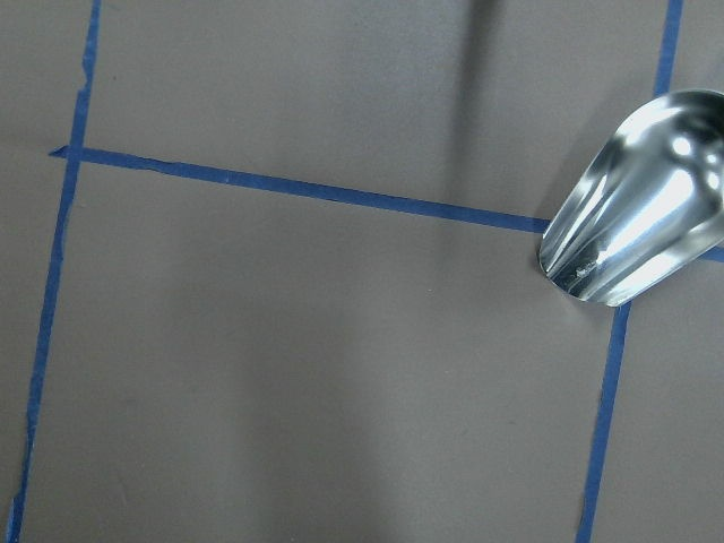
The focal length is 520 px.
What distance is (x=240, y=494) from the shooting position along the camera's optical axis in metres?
0.374

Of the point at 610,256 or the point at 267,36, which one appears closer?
the point at 610,256

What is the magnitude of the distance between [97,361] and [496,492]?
29.9 centimetres

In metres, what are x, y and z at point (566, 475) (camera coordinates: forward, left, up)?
(0.364, -0.141, -0.143)

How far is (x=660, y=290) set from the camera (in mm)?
360

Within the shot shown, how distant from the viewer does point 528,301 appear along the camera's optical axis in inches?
14.32

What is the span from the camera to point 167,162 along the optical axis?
374mm

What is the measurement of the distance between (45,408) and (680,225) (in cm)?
45.6

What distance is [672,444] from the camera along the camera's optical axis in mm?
360

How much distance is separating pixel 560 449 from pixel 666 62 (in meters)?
0.277

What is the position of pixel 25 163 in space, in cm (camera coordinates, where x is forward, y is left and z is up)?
(37.8, 24.5, 7.7)

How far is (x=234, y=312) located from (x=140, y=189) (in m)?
0.111

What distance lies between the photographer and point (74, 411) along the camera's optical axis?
0.379 m

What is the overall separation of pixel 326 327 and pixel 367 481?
0.369ft

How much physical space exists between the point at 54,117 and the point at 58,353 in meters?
0.171

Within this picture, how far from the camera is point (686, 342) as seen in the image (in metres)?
0.359

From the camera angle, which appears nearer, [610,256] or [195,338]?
[610,256]

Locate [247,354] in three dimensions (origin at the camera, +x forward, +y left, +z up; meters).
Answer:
(0.373, 0.083, -0.060)

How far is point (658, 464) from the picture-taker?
0.361 meters

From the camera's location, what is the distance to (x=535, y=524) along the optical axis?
0.365 metres
